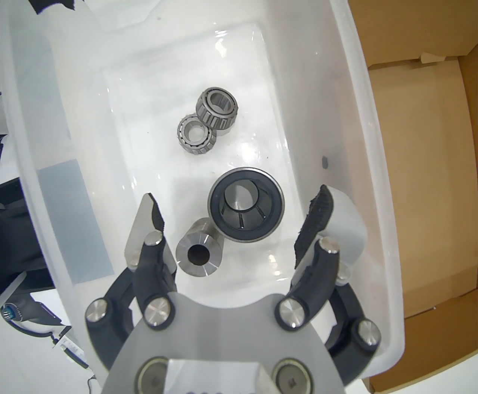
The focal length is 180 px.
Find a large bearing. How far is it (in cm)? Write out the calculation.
Position in the image: (216, 107)
Opposite edges: (198, 99), (235, 117)
Span in pixels = √((235 − 198)² + (117 − 99)²) = 41 px
Actual span ≈ 3.5 cm
Distance = focal length × actual span / span in pixels = 180 × 3.5 / 41 = 15.4 cm
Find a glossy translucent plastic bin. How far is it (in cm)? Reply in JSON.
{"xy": [102, 82], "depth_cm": 17.6}
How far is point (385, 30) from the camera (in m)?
0.125
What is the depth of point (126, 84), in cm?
17.6
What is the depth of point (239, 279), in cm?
19.4
